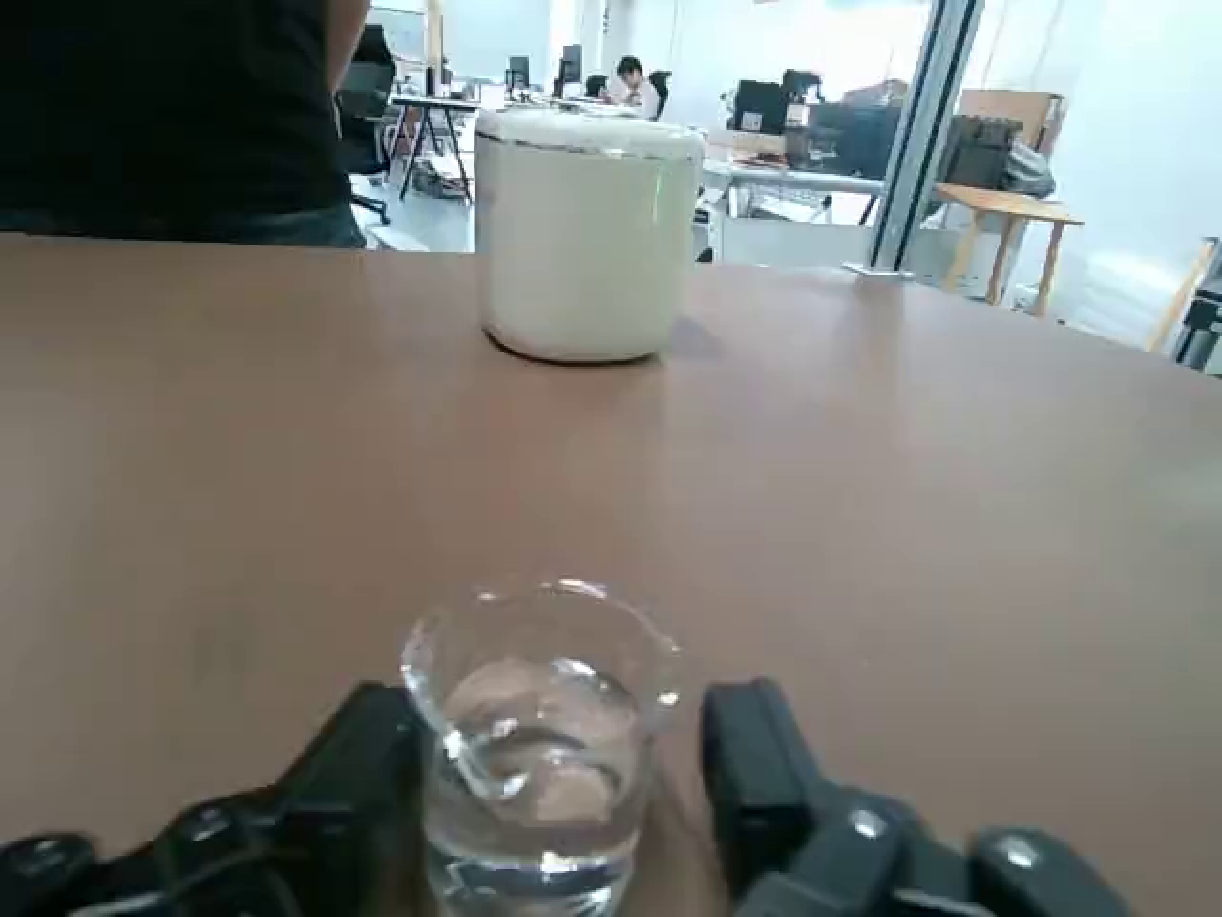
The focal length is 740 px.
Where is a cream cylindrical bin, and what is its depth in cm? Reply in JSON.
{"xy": [587, 199], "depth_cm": 40.1}
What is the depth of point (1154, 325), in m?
2.990
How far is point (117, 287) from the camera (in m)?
0.496
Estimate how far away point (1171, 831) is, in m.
0.186
